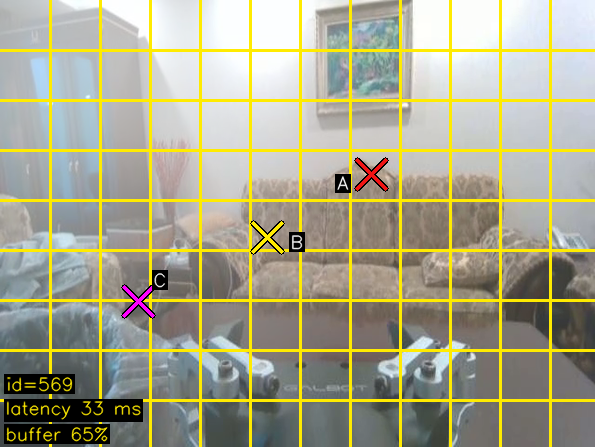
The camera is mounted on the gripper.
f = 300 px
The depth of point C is 2.33 m.
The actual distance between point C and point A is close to 1.98 m.
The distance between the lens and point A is 2.43 m.
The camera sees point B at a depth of 2.54 m.
